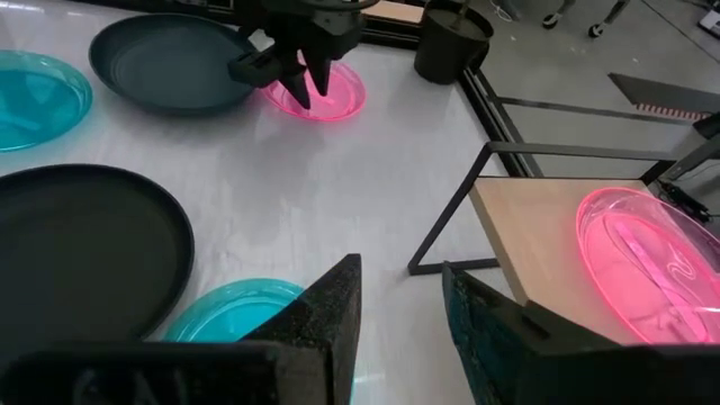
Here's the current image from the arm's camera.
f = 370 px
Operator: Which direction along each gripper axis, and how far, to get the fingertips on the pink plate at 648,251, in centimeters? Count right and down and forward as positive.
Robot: +21.5, +7.8, +15.7
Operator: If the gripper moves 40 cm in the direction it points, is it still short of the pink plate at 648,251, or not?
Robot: No.
